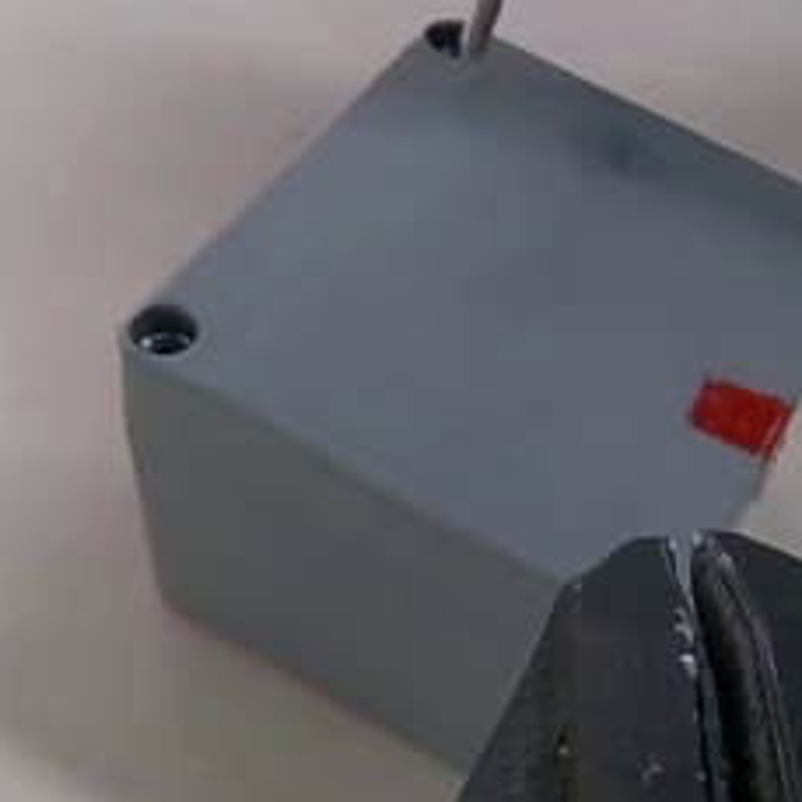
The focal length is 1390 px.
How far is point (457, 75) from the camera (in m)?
0.187
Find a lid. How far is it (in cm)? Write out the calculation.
Pixel: (516, 243)
Edges: (280, 175), (783, 437)
Apparent size = sqrt((783 - 280)^2 + (437 - 175)^2) = 567 px
Real size ≈ 6.9 cm
Depth = focal length * real size / apparent size = 1390 * 6.9 / 567 = 16.9 cm
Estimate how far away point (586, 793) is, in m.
0.067
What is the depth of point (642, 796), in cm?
6.7
